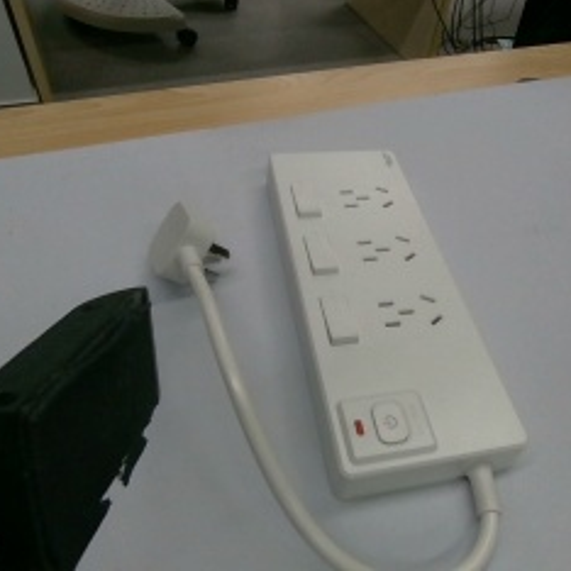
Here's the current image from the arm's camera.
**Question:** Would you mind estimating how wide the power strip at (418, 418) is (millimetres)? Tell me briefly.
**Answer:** Close to 86 mm.

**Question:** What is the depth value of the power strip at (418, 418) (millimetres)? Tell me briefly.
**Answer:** About 229 mm.

